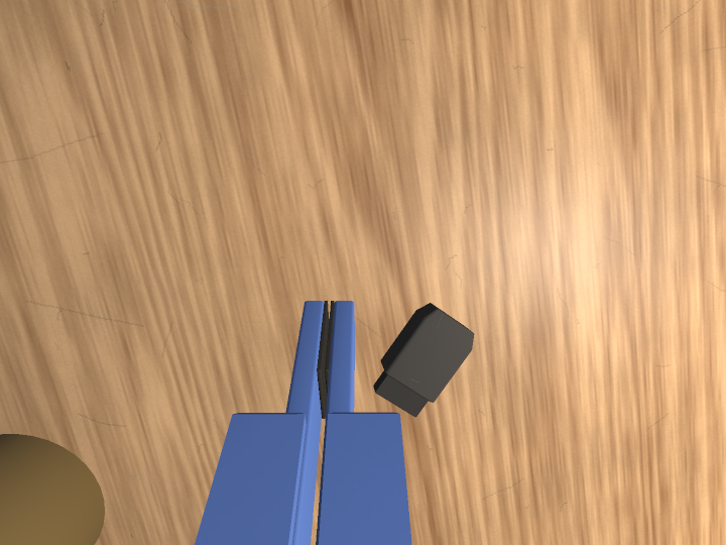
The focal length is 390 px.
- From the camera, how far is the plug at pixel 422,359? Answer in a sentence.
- The plug at pixel 422,359 sits about 15.4 centimetres away.
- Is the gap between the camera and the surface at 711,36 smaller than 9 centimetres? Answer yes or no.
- No.
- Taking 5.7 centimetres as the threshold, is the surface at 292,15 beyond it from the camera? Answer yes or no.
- Yes.
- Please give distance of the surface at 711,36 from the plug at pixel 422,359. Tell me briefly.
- About 17.8 centimetres apart.
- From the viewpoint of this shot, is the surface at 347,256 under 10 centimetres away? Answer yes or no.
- No.
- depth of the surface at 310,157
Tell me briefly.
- Approximately 15.0 centimetres.
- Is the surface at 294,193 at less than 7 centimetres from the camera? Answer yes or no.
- No.
